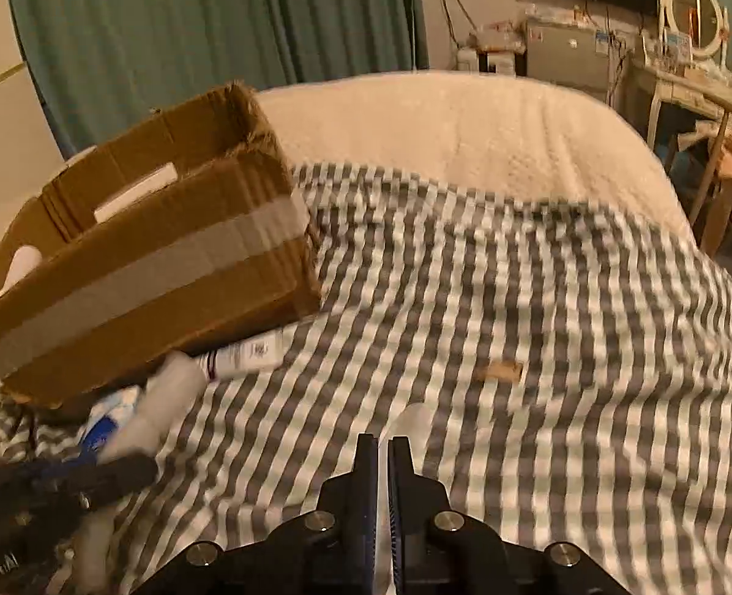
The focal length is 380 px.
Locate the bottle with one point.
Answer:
(167,397)

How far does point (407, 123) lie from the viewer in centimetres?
43.3

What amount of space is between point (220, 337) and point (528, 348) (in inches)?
8.63

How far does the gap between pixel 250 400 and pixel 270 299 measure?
7.1 centimetres

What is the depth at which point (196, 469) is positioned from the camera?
0.215 m

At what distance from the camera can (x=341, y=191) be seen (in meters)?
0.376

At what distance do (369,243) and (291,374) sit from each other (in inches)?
5.58

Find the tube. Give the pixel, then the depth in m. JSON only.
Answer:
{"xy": [246, 357], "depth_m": 0.259}

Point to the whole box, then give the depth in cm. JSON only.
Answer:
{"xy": [149, 256], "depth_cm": 19.6}

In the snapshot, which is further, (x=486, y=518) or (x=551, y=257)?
(x=551, y=257)

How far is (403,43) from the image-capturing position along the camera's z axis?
74.49 inches

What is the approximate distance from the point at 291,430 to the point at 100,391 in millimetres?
165

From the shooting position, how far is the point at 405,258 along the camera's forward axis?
0.322m

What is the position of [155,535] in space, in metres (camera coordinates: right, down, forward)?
(-0.134, 0.141, 0.172)

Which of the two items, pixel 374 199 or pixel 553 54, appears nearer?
pixel 374 199

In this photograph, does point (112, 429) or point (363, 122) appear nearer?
point (112, 429)

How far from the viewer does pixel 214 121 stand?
35.4cm

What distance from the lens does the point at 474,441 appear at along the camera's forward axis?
20.4cm

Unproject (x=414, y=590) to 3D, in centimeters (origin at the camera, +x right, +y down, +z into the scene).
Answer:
(0.9, 5.8, 5.9)

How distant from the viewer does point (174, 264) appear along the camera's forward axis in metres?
0.207
